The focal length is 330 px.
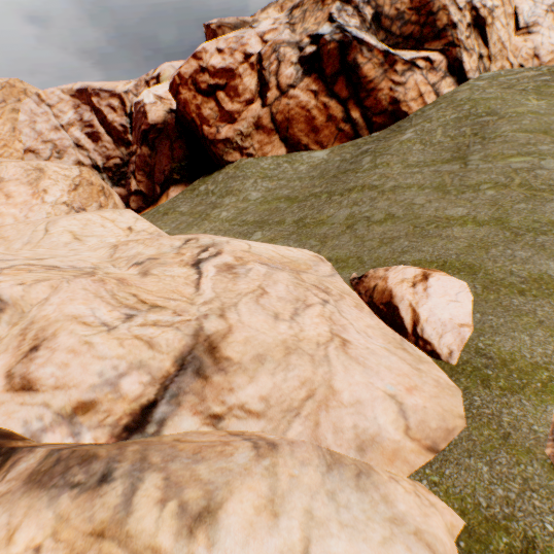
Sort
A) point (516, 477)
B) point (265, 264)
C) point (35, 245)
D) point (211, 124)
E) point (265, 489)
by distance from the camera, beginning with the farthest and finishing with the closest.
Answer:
point (211, 124), point (35, 245), point (265, 264), point (516, 477), point (265, 489)

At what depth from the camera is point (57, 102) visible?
168ft

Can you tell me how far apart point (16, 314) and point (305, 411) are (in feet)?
22.3

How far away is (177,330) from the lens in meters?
7.17

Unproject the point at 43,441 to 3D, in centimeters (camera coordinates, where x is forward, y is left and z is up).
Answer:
(595, 408, -285)

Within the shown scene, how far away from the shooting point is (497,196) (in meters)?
12.4

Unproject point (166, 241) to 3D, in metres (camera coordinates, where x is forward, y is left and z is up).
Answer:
(11.74, 3.96, 1.31)

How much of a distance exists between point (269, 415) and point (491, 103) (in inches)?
963

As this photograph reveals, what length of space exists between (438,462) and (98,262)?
10.8 meters

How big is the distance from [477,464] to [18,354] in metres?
8.42

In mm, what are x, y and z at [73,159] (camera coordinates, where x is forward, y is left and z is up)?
(51030, 32140, 18766)

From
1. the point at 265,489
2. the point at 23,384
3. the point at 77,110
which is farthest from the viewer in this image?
the point at 77,110

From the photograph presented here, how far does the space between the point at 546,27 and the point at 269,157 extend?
31.9 m

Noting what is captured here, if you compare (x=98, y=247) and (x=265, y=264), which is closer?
(x=265, y=264)

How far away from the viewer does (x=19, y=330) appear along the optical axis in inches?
285

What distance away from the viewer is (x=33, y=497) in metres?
4.24

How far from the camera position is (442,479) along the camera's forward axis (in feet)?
17.1

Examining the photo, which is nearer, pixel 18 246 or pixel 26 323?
pixel 26 323

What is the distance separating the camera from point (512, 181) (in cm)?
1296

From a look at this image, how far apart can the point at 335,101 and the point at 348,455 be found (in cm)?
2802

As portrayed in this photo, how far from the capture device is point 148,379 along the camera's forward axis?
6.53 metres

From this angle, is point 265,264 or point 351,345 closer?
point 351,345

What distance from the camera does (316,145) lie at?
2853 cm
